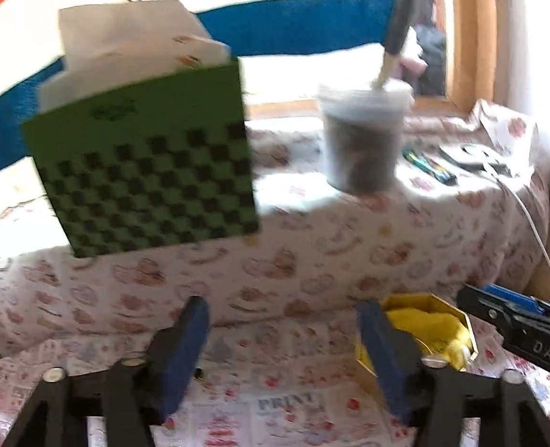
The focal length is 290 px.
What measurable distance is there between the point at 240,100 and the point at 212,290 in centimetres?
19.5

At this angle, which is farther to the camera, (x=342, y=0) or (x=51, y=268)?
(x=51, y=268)

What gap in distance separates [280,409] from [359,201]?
0.687ft

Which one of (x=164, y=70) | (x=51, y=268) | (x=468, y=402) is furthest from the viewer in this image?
(x=51, y=268)

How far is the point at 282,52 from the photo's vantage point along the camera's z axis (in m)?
0.246

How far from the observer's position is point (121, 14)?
0.551ft

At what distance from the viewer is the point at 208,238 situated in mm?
229

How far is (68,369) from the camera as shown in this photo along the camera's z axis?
0.259 m

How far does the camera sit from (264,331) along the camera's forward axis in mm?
314

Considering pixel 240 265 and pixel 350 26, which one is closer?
pixel 350 26

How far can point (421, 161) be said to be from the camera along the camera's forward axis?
31.2 cm

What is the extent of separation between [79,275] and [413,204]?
34.9cm

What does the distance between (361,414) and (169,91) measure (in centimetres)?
30.1

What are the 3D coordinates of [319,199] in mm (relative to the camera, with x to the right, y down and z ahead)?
(41, -22, 264)

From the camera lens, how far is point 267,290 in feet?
0.987

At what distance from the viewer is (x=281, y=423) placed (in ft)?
0.726

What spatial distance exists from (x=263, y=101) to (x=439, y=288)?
0.341 meters

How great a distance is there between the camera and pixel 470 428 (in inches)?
6.88

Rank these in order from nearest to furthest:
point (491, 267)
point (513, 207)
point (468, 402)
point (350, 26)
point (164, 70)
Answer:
point (468, 402), point (164, 70), point (350, 26), point (513, 207), point (491, 267)

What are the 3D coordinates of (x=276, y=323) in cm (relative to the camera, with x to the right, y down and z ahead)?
(0.1, 11.4, 32.3)

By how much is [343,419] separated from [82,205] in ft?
0.944

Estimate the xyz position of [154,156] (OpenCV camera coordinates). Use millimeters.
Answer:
(-82, -45, 182)
